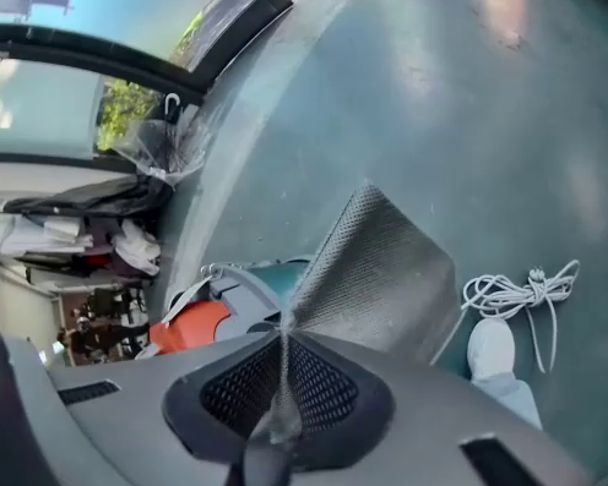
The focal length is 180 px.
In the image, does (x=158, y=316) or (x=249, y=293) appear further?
(x=158, y=316)

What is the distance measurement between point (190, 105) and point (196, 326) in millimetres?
1369

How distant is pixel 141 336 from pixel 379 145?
3689 mm

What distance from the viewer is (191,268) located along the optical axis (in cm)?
95.1

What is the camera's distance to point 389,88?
0.386 m

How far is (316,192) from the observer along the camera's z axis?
514 millimetres

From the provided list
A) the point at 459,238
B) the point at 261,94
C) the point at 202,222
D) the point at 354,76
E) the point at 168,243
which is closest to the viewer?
the point at 459,238

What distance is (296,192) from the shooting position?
0.552 metres

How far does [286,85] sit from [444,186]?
0.640 meters

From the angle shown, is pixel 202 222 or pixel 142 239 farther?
pixel 142 239

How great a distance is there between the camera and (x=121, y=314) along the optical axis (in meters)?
2.116

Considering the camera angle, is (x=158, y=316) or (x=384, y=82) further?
(x=158, y=316)

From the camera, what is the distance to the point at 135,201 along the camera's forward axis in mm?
970

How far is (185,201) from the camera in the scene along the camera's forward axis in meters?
0.990

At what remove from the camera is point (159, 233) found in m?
1.291

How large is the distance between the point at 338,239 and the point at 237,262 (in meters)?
0.659

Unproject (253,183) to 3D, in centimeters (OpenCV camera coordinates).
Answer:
(-19.0, -22.7, 65.6)

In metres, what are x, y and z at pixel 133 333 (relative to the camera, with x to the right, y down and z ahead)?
(-2.694, 1.478, 2.053)

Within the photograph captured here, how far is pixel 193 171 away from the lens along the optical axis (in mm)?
849

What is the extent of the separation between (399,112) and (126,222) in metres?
1.851

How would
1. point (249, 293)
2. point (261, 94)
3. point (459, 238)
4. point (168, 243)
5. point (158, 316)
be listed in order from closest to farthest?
point (249, 293)
point (459, 238)
point (261, 94)
point (168, 243)
point (158, 316)

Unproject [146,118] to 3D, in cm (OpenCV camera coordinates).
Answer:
(-115.7, -94.7, 92.9)

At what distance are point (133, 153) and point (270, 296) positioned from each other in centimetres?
114.5
